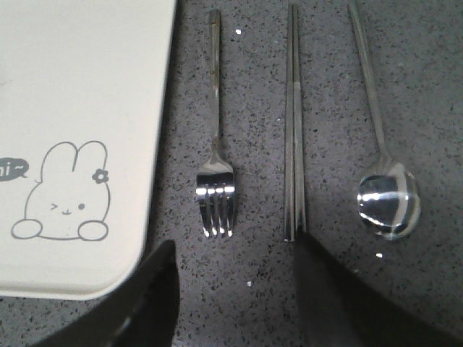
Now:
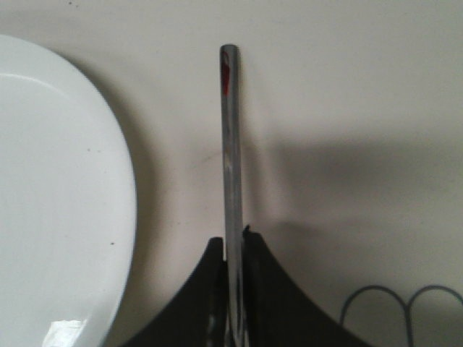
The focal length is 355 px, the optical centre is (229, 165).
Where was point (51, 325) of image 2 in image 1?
out of view
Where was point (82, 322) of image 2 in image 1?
out of view
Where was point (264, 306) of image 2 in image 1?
on the gripper
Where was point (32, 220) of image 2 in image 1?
out of view
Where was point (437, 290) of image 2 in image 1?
[93, 142]
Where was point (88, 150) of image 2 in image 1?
out of view
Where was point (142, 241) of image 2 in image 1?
out of view
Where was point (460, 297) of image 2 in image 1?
[103, 145]
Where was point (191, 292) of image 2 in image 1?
on the gripper
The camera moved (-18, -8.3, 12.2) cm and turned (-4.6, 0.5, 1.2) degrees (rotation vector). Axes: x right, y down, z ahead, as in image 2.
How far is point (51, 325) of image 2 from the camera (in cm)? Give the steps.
Match in image 1: out of view, so can't triangulate
Depth by eye ~ 14.4 cm
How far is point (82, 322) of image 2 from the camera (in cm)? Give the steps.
Match in image 1: out of view, so can't triangulate
Depth by eye ~ 14.1 cm
